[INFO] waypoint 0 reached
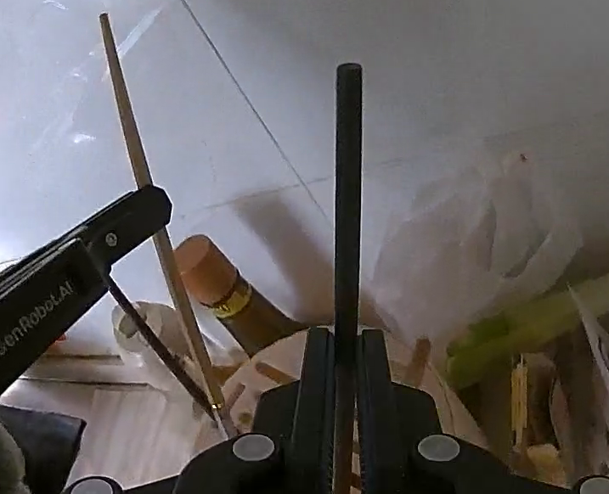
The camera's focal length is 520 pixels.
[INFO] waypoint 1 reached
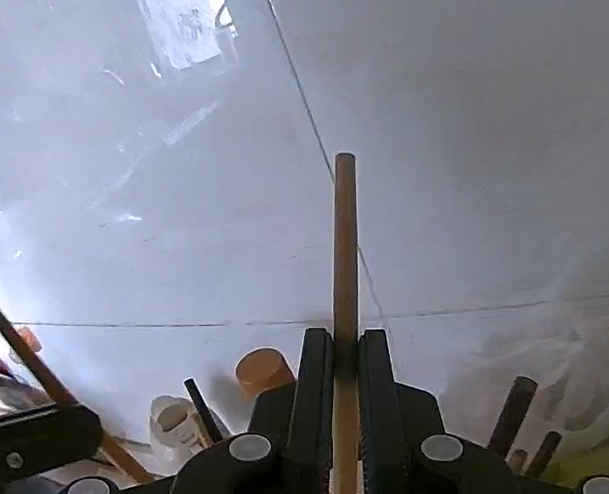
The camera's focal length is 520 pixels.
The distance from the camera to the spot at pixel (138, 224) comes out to 32.6cm.
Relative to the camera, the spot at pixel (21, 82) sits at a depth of 29.2cm.
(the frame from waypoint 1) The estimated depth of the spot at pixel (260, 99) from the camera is 25.4cm.
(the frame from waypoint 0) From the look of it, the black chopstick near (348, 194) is 12.7cm from the camera.
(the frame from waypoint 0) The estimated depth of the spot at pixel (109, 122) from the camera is 29.3cm.
